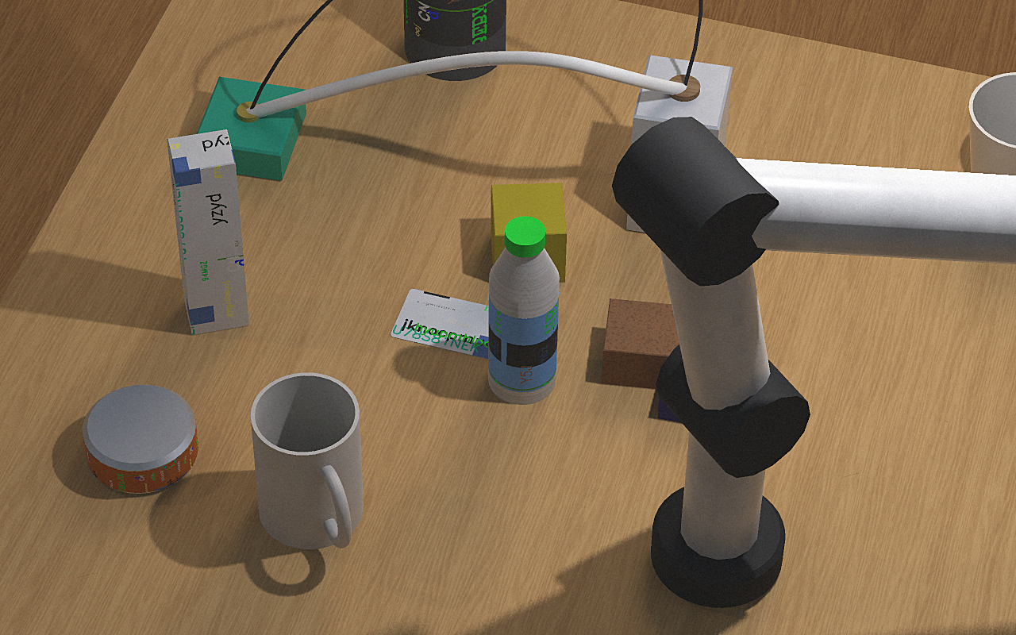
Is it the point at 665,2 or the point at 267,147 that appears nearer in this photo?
the point at 267,147

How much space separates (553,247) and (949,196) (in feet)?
1.72

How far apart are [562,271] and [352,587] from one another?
0.34 meters

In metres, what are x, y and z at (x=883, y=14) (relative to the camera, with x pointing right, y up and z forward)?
(0.466, 0.376, 3.584)

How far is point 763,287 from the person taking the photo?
231.6 cm

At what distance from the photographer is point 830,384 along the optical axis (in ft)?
7.37

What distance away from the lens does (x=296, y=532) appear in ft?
6.95

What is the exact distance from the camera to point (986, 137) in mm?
2309

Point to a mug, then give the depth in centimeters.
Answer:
[309, 481], 207.5 centimeters

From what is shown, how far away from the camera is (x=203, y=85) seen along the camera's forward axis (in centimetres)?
246.9

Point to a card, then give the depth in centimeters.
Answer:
[444, 323], 228.5 centimeters

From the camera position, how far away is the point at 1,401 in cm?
222.7

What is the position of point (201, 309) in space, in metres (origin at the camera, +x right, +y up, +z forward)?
(-0.240, 0.007, 2.255)

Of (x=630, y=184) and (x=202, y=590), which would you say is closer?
(x=630, y=184)

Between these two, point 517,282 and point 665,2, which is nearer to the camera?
point 517,282

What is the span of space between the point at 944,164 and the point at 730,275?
25.27 inches

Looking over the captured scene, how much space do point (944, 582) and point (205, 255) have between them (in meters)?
0.61

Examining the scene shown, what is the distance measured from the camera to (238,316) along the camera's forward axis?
2.27 metres

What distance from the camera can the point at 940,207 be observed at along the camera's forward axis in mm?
1817
